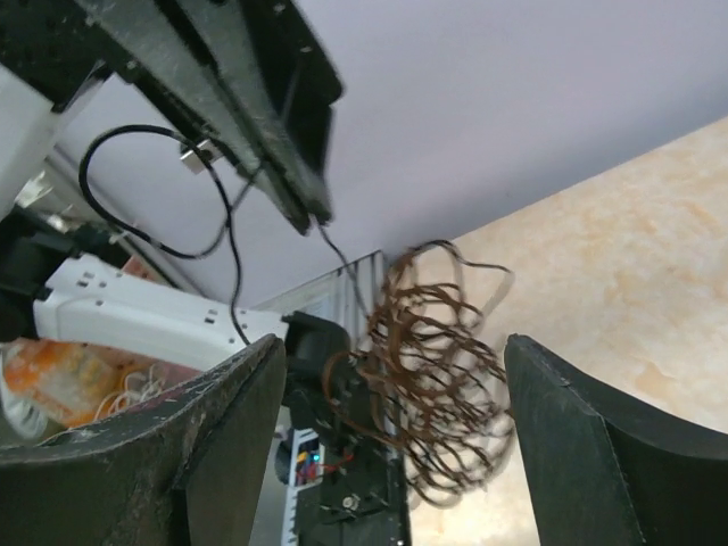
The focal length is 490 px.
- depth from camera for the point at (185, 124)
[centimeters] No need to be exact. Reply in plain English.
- The camera sees the point at (185, 124) at a depth of 22 centimetres.
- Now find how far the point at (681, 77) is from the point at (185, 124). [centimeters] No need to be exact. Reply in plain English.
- The distance from the point at (185, 124) to the point at (681, 77) is 65 centimetres.
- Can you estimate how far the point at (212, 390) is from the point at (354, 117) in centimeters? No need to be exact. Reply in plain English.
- The point at (354, 117) and the point at (212, 390) are 59 centimetres apart.
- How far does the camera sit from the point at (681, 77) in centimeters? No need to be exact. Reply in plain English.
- The point at (681, 77) appears at a camera distance of 60 centimetres.
